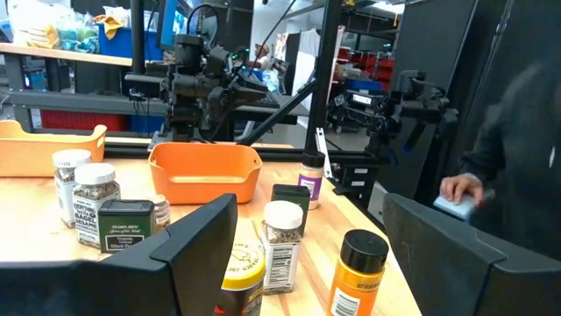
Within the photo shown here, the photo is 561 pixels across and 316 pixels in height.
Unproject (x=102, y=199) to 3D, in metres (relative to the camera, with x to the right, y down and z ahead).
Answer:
(-0.239, 0.052, 0.375)

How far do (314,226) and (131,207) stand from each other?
290mm

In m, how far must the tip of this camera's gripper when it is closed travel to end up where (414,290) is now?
0.043

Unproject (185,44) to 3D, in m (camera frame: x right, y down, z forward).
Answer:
(-0.207, -0.247, 0.600)

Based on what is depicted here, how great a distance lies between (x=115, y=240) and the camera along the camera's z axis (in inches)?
13.42

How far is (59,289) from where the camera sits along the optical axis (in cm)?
3.5

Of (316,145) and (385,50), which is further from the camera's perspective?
(385,50)

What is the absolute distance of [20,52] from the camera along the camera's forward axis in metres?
1.741

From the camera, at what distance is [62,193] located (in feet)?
1.316

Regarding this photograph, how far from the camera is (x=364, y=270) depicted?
0.893 feet

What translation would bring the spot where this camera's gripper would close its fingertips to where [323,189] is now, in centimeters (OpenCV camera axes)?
(8.4, 4.6, 54.3)

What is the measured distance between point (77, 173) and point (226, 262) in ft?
1.215

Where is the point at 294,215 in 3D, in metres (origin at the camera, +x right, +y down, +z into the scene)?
(0.014, 0.061, 0.319)

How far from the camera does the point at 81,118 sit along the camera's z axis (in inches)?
88.46

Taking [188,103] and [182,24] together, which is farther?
[182,24]

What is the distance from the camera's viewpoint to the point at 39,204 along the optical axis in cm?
44.8

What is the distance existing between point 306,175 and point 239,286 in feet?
1.118

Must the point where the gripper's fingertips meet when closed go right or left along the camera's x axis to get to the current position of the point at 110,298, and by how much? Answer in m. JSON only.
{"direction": "left", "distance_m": 0.035}

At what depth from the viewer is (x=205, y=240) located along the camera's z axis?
0.075 meters

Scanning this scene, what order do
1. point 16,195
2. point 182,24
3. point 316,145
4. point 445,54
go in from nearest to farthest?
1. point 16,195
2. point 316,145
3. point 182,24
4. point 445,54

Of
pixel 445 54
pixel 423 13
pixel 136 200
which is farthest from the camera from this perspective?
pixel 423 13

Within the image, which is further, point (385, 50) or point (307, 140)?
point (385, 50)

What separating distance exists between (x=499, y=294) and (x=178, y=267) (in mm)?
67

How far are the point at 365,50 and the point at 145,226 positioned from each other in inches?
160.19

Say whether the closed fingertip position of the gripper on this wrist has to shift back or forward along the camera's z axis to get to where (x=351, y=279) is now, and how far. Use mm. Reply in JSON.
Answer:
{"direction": "forward", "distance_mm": 168}

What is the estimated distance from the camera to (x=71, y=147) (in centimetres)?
54.4
